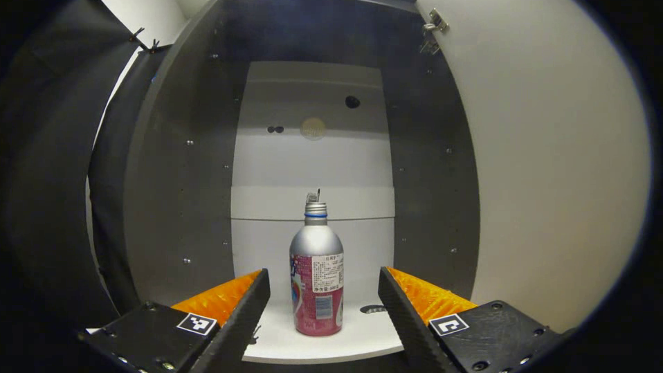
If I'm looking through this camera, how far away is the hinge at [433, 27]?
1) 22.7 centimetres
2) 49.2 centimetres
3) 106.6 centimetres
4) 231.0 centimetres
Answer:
1) 22.7 centimetres
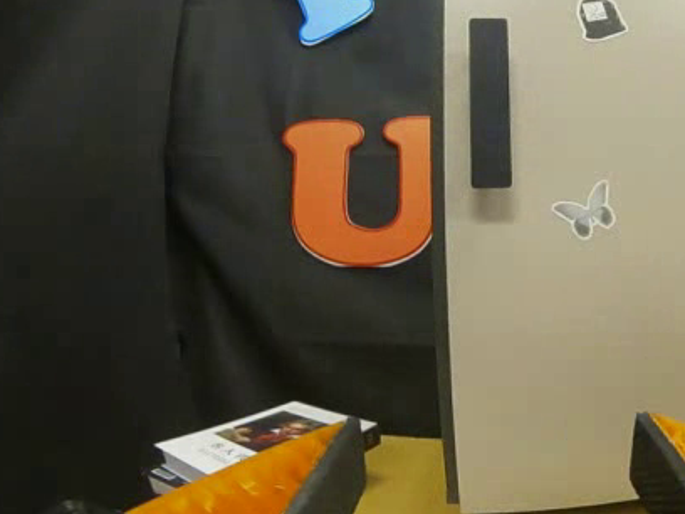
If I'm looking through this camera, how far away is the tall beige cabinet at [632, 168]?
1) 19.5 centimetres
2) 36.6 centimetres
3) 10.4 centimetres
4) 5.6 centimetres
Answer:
2) 36.6 centimetres
